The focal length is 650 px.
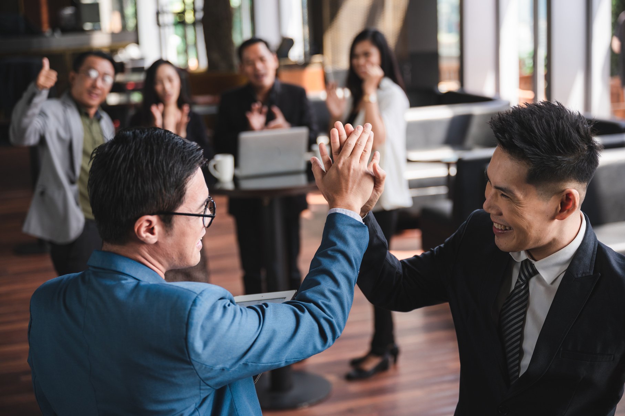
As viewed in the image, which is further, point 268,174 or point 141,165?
point 268,174

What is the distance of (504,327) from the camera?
1418 mm

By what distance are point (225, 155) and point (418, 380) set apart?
54.7 inches

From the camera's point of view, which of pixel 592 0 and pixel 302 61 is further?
pixel 302 61

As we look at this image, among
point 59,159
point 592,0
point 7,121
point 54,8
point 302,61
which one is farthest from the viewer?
point 54,8

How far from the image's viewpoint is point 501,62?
7.57 metres

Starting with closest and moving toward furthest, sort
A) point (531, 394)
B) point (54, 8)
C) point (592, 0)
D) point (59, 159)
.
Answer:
point (531, 394), point (59, 159), point (592, 0), point (54, 8)

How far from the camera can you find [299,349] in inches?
42.8

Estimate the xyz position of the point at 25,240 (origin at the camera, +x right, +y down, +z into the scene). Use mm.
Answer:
(-2512, 288, 5680)

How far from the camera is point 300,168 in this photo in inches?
118

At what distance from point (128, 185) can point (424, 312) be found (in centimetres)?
307

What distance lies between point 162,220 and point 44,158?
1985 mm

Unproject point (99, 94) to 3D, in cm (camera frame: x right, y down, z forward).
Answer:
(-96, -51, 293)

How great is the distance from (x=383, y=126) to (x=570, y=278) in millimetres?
1689

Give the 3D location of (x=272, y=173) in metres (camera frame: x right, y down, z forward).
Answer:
(-0.18, -0.16, 2.96)

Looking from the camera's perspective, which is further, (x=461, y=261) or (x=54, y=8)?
(x=54, y=8)

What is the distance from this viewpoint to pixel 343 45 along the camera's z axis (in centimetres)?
1028

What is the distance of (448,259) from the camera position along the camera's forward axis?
1.58 meters

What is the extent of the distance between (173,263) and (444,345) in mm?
2566

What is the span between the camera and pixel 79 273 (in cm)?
108

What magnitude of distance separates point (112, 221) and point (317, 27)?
10.3 meters

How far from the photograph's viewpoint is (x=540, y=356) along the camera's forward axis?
1.30 m

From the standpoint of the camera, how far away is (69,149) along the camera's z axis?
9.37 feet
